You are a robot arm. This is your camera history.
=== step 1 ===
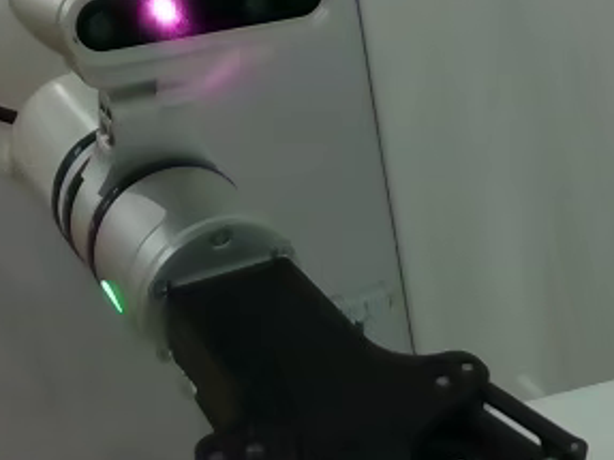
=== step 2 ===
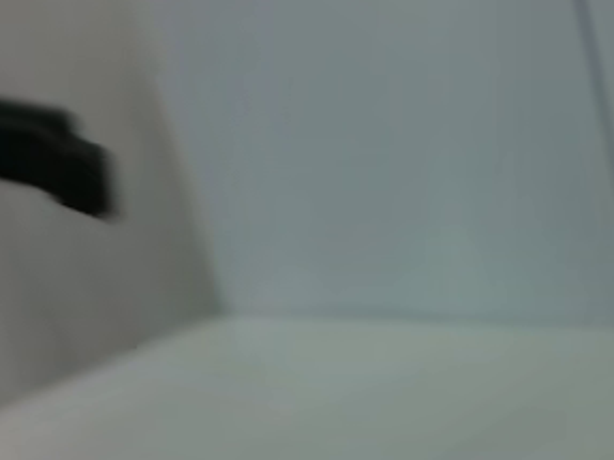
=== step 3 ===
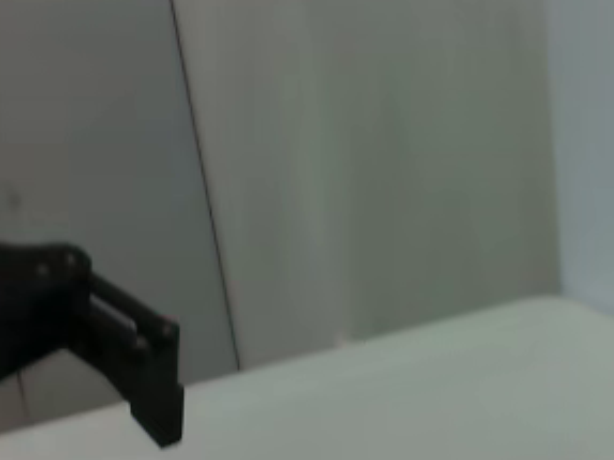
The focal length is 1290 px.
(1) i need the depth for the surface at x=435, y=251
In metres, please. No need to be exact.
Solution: 1.5
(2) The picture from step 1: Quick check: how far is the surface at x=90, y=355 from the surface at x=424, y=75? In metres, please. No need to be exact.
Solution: 0.6
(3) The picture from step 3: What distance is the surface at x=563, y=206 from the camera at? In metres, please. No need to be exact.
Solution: 0.9
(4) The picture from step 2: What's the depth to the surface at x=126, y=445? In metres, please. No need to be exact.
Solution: 0.7
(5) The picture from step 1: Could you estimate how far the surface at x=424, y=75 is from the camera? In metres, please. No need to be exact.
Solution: 1.9
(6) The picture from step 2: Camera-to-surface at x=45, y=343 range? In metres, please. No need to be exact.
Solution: 1.6
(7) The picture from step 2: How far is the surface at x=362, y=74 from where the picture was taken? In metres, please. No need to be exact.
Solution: 0.8
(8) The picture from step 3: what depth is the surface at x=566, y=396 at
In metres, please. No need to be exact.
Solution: 0.7
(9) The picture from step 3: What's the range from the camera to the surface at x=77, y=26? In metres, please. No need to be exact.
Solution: 2.0
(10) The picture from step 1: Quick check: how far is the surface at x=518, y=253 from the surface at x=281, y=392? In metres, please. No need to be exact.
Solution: 1.3
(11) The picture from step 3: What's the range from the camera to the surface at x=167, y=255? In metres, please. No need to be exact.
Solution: 2.2
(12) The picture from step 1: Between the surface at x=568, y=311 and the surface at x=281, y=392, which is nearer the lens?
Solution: surface at x=281, y=392
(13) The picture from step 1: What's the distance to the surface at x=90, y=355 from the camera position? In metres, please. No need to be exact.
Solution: 2.0
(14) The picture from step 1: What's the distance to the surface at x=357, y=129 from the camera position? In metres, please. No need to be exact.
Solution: 2.1
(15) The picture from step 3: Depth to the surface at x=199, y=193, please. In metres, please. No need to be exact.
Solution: 2.2
